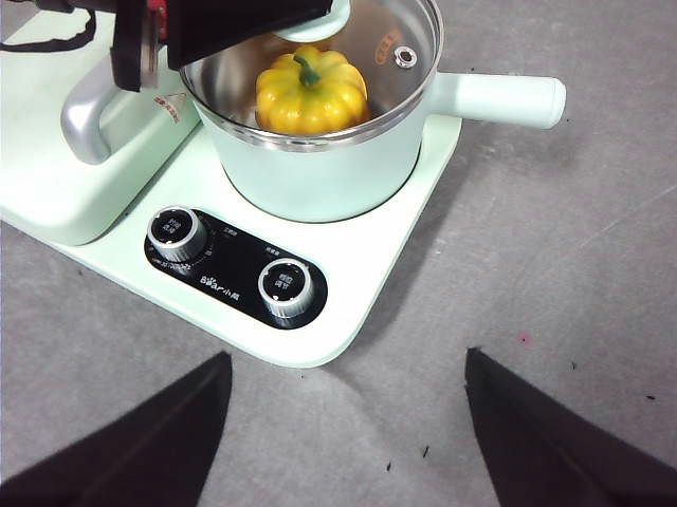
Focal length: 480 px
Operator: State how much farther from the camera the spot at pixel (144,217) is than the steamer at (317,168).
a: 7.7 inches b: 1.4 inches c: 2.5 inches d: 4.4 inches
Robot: c
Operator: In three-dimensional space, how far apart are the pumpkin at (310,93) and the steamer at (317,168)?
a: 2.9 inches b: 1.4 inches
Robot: a
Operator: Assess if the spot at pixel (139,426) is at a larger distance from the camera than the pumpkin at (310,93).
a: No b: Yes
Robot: a
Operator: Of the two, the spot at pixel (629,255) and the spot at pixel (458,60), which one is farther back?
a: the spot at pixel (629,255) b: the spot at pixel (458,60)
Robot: b
